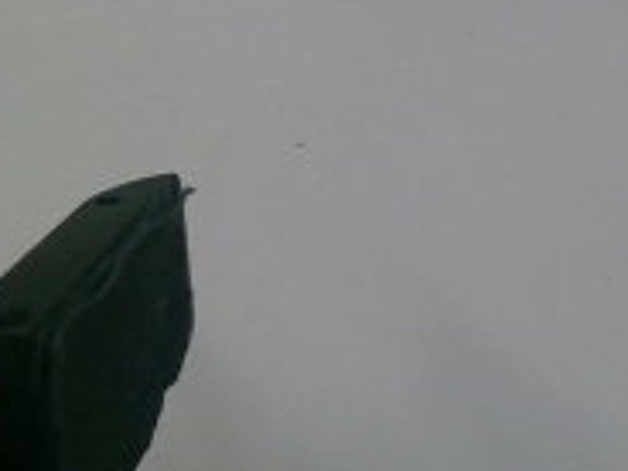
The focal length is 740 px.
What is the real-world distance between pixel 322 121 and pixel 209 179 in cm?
4.7

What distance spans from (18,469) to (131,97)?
17.5 centimetres

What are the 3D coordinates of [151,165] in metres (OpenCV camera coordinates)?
(-0.044, -0.020, 0.213)

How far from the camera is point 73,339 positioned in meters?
0.070

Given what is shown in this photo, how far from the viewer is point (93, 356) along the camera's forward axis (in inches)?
2.90

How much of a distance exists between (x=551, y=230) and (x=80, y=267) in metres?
0.179

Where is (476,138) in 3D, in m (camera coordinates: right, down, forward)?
(0.056, -0.034, 0.250)

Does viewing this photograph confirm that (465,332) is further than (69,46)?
No

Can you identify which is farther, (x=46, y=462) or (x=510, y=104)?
(x=510, y=104)

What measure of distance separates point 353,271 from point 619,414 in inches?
3.03

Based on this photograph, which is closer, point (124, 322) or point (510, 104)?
point (124, 322)

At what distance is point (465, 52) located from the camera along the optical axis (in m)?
0.288

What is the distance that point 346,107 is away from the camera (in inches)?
9.76

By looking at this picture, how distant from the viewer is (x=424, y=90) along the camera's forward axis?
264mm

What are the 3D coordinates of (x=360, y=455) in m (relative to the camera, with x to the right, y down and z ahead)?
(0.011, 0.047, 0.165)

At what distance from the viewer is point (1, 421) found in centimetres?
6.9

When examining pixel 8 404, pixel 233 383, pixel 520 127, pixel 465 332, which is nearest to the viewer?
pixel 8 404

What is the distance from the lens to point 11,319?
0.068 m

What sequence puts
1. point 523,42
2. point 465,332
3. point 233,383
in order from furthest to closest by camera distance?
1. point 523,42
2. point 465,332
3. point 233,383

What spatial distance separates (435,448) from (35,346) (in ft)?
0.398

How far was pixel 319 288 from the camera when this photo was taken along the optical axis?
19.4 cm

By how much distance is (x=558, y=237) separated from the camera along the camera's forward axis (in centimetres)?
22.4

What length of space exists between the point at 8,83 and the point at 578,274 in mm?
176
